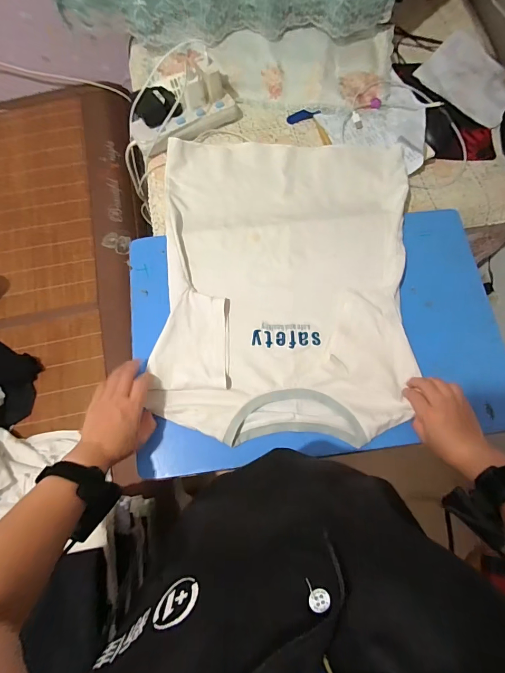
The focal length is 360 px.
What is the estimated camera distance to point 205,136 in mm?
728

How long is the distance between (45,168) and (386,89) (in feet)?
3.06

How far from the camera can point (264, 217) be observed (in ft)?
2.17

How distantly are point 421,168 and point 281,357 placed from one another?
47.5 centimetres

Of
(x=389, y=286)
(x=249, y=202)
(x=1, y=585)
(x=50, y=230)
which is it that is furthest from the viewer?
(x=50, y=230)

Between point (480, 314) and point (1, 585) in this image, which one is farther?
point (480, 314)

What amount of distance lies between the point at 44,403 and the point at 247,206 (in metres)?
0.69

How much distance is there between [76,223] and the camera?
1033 mm

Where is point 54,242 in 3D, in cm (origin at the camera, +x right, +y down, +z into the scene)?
(-55.2, -26.4, 101.4)

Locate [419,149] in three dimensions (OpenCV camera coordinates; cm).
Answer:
(32.0, -35.8, 69.5)

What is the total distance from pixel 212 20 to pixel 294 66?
0.596ft

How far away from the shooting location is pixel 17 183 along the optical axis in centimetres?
103.7

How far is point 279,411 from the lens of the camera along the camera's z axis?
1.806ft

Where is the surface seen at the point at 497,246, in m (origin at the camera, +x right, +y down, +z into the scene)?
(0.598, -0.221, 0.889)

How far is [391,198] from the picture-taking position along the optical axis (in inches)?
26.26

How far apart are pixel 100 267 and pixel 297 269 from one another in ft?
2.08

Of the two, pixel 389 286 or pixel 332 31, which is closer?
pixel 389 286

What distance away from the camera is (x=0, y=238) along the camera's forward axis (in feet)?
3.34

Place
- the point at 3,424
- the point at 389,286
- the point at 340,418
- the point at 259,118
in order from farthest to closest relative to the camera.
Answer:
the point at 3,424
the point at 259,118
the point at 389,286
the point at 340,418

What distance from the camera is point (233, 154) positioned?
27.87 inches

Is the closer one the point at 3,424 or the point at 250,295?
the point at 250,295

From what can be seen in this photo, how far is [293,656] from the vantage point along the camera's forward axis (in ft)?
0.47

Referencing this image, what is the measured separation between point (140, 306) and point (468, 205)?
649mm
